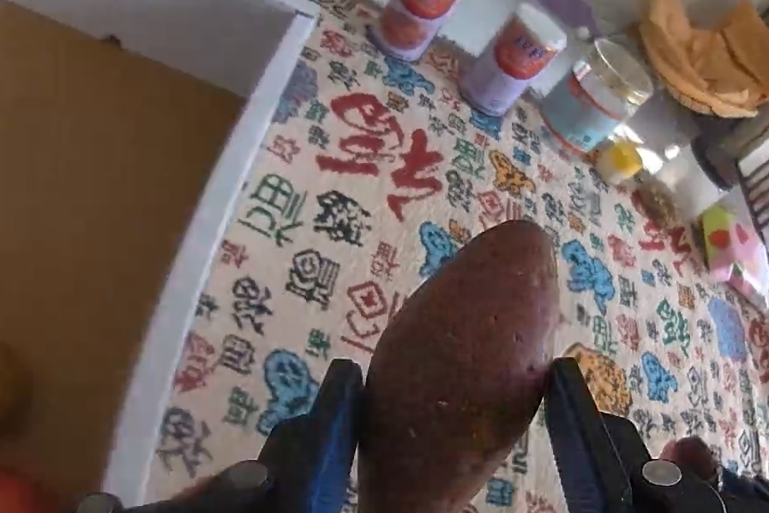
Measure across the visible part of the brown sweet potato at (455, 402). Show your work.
True span ≈ 4.0 cm
Opposite edges: (378, 342), (513, 447)
Span in the image = √((513 - 378)² + (447 - 342)²) = 171 px
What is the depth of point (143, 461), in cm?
16.5
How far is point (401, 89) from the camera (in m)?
0.53
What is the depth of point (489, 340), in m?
0.12
